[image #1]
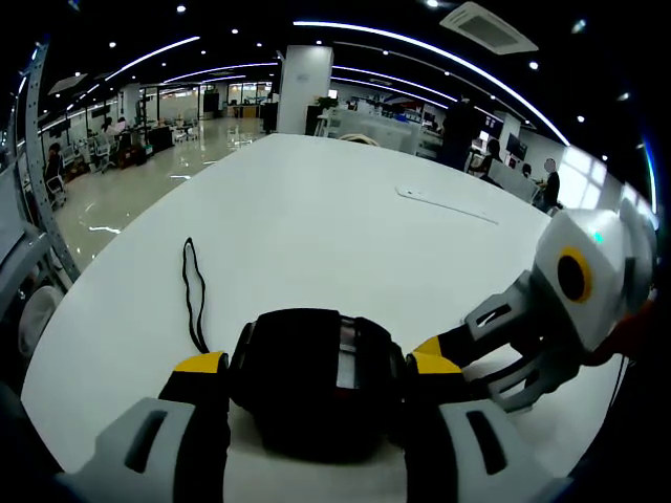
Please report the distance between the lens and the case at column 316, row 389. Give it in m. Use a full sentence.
The camera depth at the case at column 316, row 389 is 0.07 m.
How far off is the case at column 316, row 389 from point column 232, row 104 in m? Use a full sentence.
The 3D distance between point column 232, row 104 and the case at column 316, row 389 comes to 6.82 m.
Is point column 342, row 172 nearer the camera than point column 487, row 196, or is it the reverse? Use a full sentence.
Looking at point column 342, row 172 and point column 487, row 196, what sits nearer the lens is point column 342, row 172.
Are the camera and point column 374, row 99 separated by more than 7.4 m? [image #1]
no
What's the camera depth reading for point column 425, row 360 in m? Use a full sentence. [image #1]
Along the camera's viewing axis, point column 425, row 360 is 0.09 m out.
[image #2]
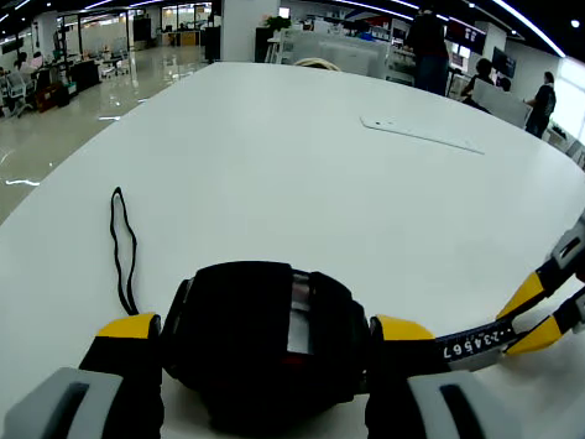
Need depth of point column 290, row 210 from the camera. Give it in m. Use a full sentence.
The distance from the camera to point column 290, row 210 is 0.24 m.
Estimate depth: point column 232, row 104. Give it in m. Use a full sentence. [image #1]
Relative to the camera, point column 232, row 104 sits at a depth of 4.71 m.
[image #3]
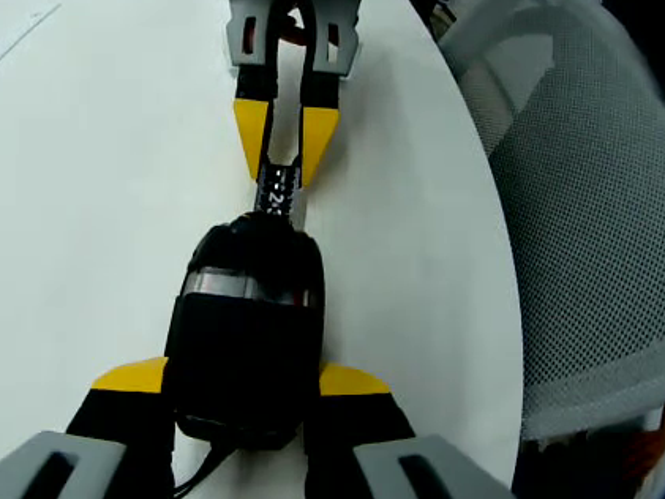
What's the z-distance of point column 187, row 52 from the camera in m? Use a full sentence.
Along the camera's viewing axis, point column 187, row 52 is 0.26 m out.
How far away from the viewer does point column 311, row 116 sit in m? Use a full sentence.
The image puts point column 311, row 116 at a depth of 0.18 m.
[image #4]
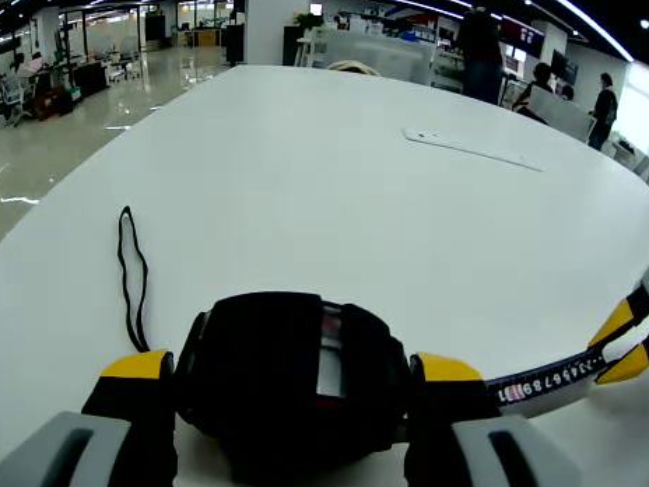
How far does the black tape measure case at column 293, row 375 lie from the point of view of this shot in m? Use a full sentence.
The camera depth at the black tape measure case at column 293, row 375 is 0.07 m.
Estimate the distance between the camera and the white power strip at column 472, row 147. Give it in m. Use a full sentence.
The white power strip at column 472, row 147 lies at roughly 0.46 m from the camera.
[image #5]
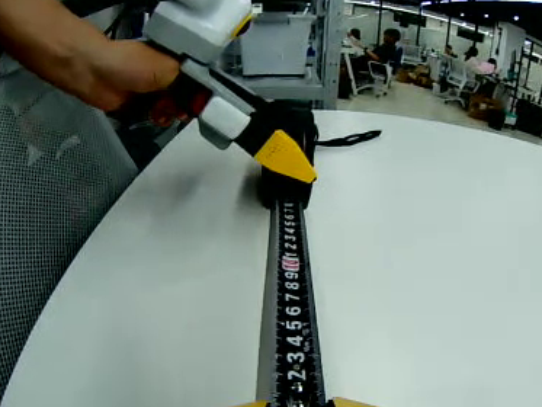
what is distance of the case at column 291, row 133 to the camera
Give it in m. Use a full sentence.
Along the camera's viewing axis, the case at column 291, row 133 is 0.24 m out.
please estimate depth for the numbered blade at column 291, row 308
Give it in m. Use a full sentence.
From where the picture was taken, the numbered blade at column 291, row 308 is about 0.15 m away.
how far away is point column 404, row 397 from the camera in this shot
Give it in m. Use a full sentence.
From the lens, point column 404, row 397 is about 0.12 m away.
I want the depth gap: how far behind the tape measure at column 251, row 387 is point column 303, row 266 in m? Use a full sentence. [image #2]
How much farther point column 303, row 266 is than the tape measure at column 251, row 387 from the camera: 0.11 m.
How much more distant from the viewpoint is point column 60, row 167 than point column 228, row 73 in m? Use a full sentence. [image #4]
Depth-wise, point column 60, row 167 exceeds point column 228, row 73 by 0.88 m.
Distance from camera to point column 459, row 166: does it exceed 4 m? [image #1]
no
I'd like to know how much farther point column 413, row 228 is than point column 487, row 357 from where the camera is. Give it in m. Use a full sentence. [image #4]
The difference in camera distance, point column 413, row 228 minus point column 487, row 357, is 0.09 m.
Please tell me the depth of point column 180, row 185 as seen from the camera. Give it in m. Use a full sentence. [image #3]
Seen from the camera, point column 180, row 185 lies at a depth of 0.19 m.
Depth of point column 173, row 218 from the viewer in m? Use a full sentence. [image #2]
The camera sees point column 173, row 218 at a depth of 0.21 m.
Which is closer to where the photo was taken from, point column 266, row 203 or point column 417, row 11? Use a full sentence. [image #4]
Weighing point column 266, row 203 against point column 417, row 11 for camera distance, the nearer is point column 266, row 203.
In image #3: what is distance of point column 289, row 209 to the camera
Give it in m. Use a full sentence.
The camera sees point column 289, row 209 at a depth of 0.18 m.
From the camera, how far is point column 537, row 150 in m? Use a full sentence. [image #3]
Along the camera's viewing axis, point column 537, row 150 is 0.28 m out.
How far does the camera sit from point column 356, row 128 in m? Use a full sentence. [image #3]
The z-distance from the camera to point column 356, row 128 is 0.25 m.
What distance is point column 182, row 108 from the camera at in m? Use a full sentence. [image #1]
The estimated depth of point column 182, row 108 from the camera is 3.83 m.
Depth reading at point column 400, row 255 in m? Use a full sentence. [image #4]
Looking through the camera, point column 400, row 255 is about 0.23 m away.
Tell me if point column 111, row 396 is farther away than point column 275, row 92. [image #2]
no
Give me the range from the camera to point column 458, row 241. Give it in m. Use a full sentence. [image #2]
Point column 458, row 241 appears at a camera distance of 0.23 m.
